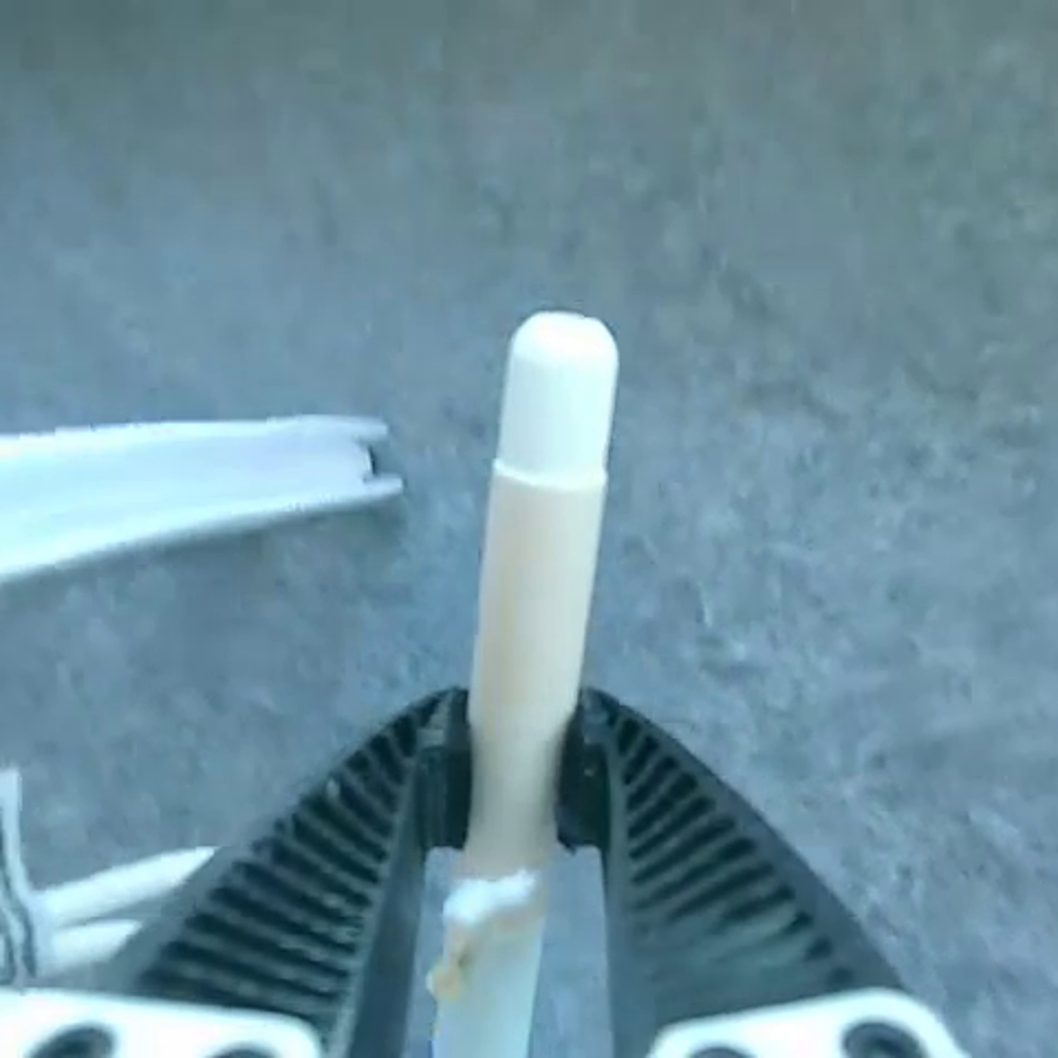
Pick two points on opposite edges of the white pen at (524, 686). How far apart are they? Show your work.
Real span ≈ 1.3 cm
Opposite edges: (471, 680), (579, 694)
Apparent span = √((579 − 471)² + (694 − 680)²) = 109 px
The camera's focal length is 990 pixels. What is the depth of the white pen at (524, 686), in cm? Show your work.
Distance = focal length × real span ÷ apparent span = 990 × 1.3 ÷ 109 = 11.8 cm
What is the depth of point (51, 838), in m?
0.253
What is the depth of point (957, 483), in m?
0.221
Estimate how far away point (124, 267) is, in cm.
34.0
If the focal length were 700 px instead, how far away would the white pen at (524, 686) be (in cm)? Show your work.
Distance = focal length × real span ÷ apparent span = 700 × 1.3 ÷ 109 = 8.3 cm
